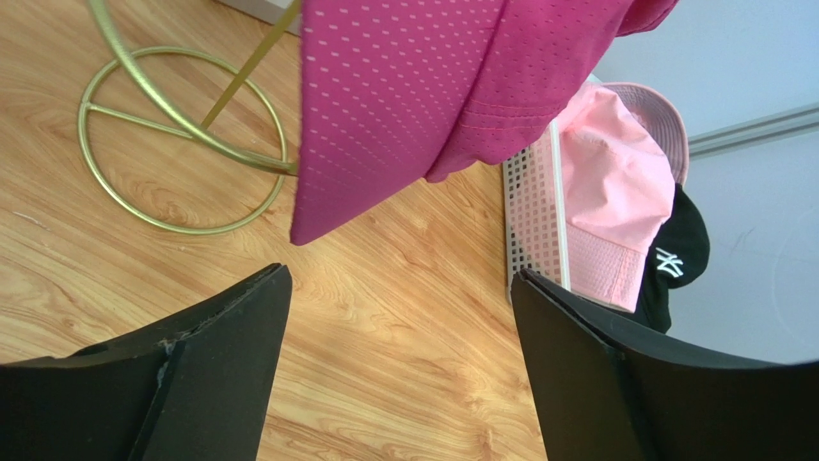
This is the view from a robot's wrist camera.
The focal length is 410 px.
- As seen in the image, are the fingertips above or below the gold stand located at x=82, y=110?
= below
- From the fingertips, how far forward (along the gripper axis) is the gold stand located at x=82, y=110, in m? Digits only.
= 0.148
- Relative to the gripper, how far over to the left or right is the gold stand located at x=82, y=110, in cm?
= left by 21.1
